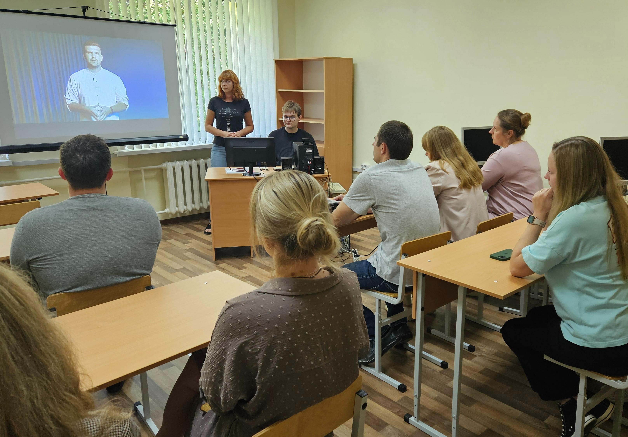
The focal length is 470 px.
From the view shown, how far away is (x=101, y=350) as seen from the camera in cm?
144

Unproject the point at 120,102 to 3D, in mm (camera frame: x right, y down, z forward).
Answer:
(-2051, -1232, 4984)

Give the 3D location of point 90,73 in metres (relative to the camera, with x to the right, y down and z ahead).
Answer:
(-2.26, -1.47, 4.76)

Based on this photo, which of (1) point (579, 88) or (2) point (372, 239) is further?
(2) point (372, 239)

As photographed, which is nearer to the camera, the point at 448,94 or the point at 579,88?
the point at 579,88

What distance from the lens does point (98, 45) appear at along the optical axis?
4.75 m

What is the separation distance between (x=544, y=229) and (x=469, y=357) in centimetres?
89

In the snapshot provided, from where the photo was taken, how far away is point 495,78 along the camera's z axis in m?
4.45

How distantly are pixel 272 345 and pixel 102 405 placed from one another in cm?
37

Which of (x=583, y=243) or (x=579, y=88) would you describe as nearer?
(x=583, y=243)

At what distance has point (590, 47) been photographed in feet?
12.5

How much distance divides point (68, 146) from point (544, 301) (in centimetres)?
277

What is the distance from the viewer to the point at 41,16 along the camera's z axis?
174 inches

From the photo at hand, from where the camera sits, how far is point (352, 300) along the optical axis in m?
1.23

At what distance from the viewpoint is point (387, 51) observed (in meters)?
5.37

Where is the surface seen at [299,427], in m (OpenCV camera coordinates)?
(-0.04, 0.52, 1.18)

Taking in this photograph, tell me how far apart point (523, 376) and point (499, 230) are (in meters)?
0.80

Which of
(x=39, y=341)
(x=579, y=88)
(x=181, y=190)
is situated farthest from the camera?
(x=181, y=190)

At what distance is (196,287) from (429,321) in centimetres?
180

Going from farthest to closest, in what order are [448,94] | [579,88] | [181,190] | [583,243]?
[181,190], [448,94], [579,88], [583,243]

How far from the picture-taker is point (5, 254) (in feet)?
7.50

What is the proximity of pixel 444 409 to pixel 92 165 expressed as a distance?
1.95 meters

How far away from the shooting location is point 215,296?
1845 mm
